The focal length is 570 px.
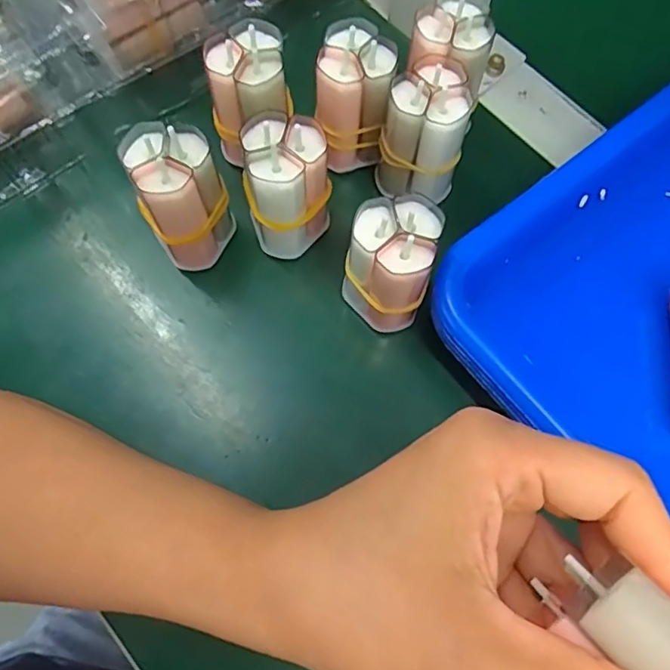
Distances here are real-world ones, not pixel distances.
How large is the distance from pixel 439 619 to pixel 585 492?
5.0 cm

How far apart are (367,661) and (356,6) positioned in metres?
0.326

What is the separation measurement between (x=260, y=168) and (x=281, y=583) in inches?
6.00

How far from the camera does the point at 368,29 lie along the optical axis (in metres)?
0.240

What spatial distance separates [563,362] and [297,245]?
5.19 inches

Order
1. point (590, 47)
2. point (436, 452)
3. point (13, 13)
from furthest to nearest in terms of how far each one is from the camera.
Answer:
point (590, 47)
point (13, 13)
point (436, 452)

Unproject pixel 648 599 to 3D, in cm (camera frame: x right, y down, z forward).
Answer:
(7.5, 6.3, 13.5)

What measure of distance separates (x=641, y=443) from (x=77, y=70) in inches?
12.38

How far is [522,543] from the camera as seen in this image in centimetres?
17.2

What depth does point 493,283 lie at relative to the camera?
0.244 metres

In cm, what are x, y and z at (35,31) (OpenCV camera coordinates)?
(-13.5, -13.7, 25.7)

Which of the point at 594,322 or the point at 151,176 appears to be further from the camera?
the point at 594,322

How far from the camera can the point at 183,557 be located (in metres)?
0.160

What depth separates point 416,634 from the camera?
0.425 feet

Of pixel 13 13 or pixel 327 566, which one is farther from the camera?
pixel 13 13

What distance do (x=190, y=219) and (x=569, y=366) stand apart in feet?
0.574

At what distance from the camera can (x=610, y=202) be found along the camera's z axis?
0.268 m

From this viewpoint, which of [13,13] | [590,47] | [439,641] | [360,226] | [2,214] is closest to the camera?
[439,641]

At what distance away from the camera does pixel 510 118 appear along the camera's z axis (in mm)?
305

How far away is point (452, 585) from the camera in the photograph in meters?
0.136

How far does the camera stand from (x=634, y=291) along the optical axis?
0.265 meters

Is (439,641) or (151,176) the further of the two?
(151,176)

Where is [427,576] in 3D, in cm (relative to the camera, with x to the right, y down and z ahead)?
(2.2, 5.7, 13.6)
